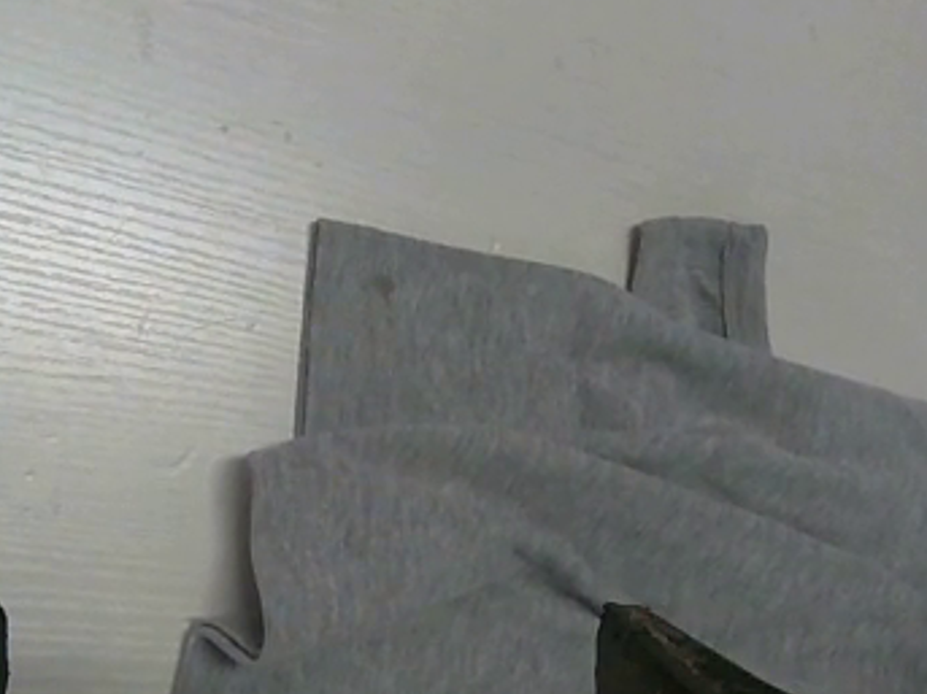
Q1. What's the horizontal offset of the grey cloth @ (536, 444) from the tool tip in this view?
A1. From here, 0.067 m to the right.

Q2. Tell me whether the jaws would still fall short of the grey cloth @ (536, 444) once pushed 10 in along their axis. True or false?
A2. False.

